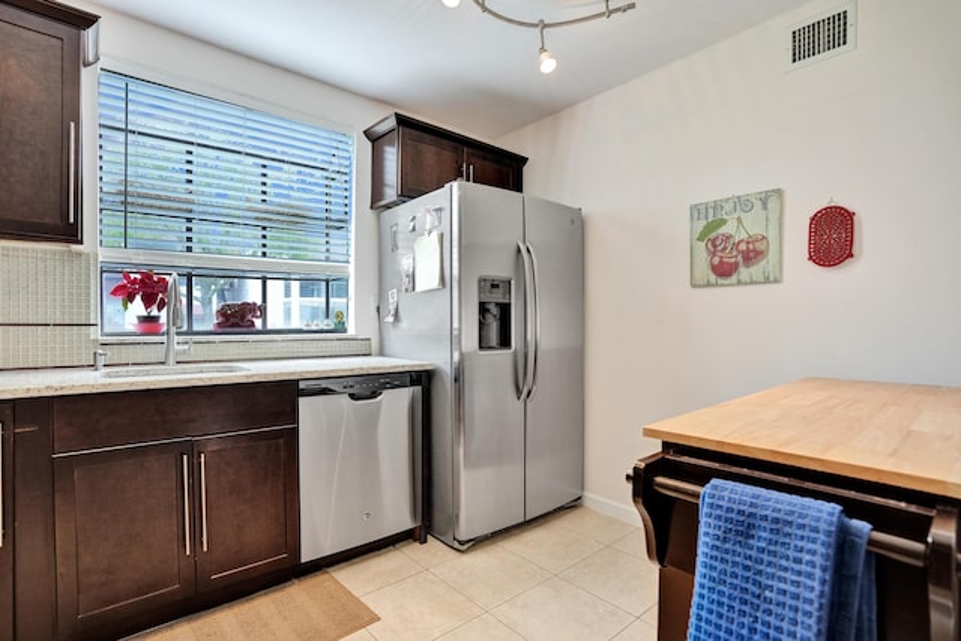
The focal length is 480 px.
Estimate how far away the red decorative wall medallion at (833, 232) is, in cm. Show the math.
Endpoints: (831, 204), (831, 267)
Actual span ≈ 27.7 cm
Span in the image = 267 − 204 = 63 px
Distance from the camera = focal length × actual span ÷ span in the image = 480 × 27.7 ÷ 63 = 211.0 cm
